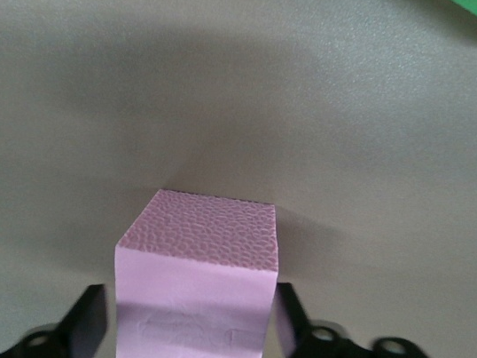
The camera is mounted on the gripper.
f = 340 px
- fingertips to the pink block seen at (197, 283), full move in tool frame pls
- right: 0.005 metres, up: 0.023 metres, back: 0.039 metres
